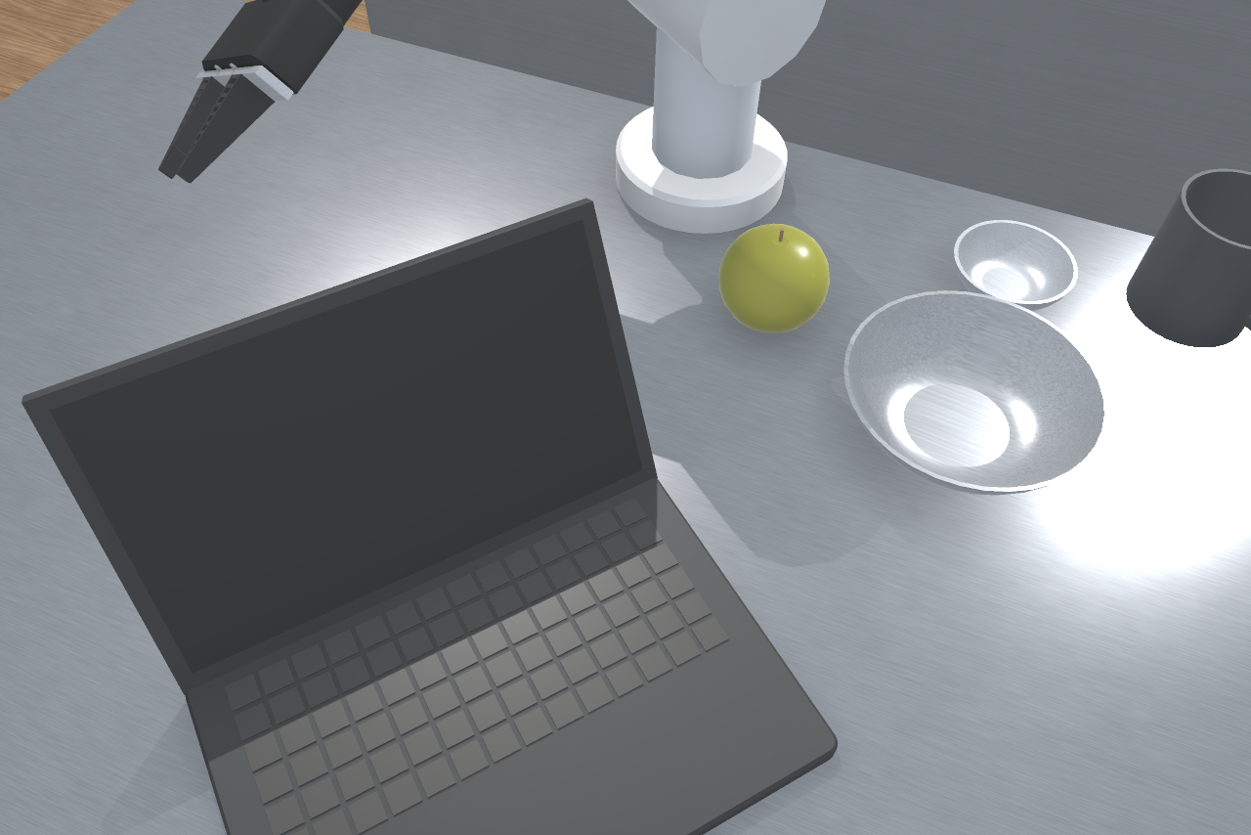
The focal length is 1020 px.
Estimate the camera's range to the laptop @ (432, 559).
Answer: 606 millimeters.
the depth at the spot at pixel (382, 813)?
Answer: 526 millimeters.
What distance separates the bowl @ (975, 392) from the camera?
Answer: 717 millimeters.
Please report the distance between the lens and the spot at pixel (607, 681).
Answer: 573 millimeters.
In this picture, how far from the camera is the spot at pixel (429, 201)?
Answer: 840 millimeters.
